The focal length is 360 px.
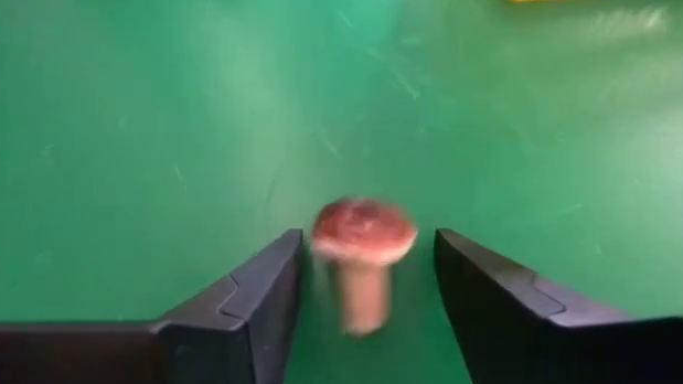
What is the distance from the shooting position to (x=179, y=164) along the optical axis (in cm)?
12.4

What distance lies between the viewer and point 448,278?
9.8 centimetres

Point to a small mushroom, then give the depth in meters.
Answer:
(362, 256), 0.101 meters

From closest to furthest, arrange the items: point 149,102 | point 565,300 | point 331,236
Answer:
1. point 565,300
2. point 331,236
3. point 149,102

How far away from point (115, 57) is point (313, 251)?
11.0 cm

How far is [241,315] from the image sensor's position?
0.197 feet

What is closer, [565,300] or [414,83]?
[565,300]

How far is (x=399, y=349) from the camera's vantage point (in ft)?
0.343

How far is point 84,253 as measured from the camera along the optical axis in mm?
114

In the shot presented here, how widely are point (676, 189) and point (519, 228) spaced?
2.34 inches

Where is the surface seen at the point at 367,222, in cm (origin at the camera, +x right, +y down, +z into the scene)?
(0.8, 0.9, 10.5)

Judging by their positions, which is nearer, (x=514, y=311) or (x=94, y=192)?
(x=514, y=311)

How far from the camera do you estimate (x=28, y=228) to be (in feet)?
0.382

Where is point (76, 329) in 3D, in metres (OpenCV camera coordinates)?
(-0.026, 0.013, 0.035)

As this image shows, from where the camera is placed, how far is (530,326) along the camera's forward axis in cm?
6.4

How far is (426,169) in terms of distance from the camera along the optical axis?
12.4cm

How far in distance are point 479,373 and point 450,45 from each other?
118 mm

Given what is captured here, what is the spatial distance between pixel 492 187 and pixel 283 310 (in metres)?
0.082
